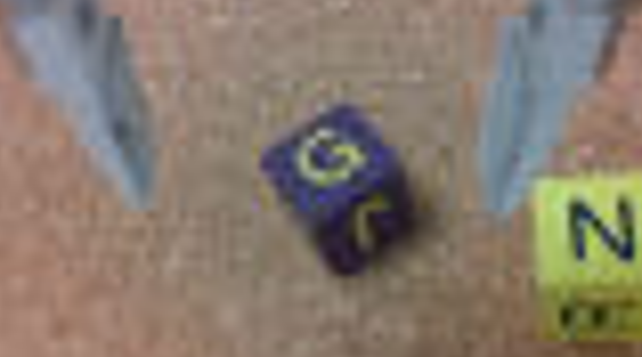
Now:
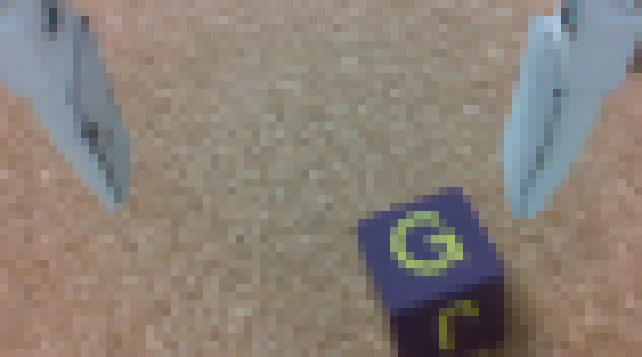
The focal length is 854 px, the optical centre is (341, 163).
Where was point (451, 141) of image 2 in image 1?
[329, 68]
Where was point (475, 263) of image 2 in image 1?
[375, 164]
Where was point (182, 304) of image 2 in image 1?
[118, 274]
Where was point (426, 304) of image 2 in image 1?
[341, 208]
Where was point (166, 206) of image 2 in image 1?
[79, 192]
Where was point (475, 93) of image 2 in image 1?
[340, 20]
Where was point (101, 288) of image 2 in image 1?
[36, 281]
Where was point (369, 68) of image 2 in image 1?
[238, 21]
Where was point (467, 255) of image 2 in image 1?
[367, 158]
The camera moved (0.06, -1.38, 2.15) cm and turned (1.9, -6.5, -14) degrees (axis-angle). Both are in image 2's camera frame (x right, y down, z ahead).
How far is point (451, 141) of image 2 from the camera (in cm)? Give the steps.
In image 1: (329, 68)
Lens distortion: small
Corrected for the turn = (329, 68) rotated by (-1.9, 6.5, 14) degrees = (445, 108)
Shift in y = 108 - 141 = -33 px
Pixels from centre = 108 - 163 = -55 px
Depth = (focal length × move down - pixels from centre × move ahead) / shift = (854 × (-1.38) - (-55) × 2.15) / (-33) = (-1178.52 - (-118.25)) / (-33) = -1060.27 / (-33) = 32.1 cm
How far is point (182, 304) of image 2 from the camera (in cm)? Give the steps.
In image 1: (118, 274)
Lens distortion: small
Corrected for the turn = (118, 274) rotated by (-1.9, 6.5, 14) degrees = (194, 255)
Shift in y = 255 - 304 = -49 px
Pixels from centre = 255 - 163 = 92 px
Depth = (focal length × move down - pixels from centre × move ahead) / shift = (854 × (-1.38) - 92 × 2.15) / (-49) = (-1178.52 - 197.8) / (-49) = -1376.32 / (-49) = 28.1 cm
